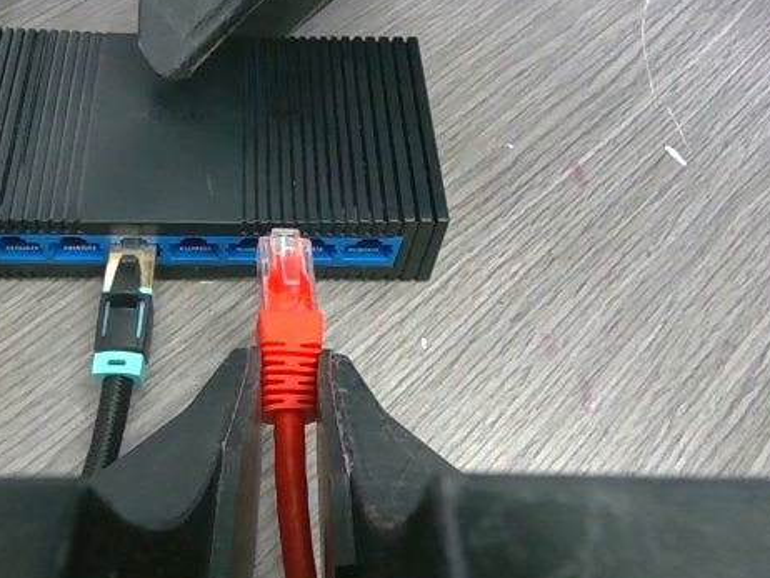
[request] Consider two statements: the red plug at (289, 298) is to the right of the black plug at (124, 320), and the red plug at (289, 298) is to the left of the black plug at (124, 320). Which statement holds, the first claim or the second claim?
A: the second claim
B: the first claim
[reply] B: the first claim
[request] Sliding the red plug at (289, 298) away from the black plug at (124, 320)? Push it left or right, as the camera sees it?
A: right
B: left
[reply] A: right
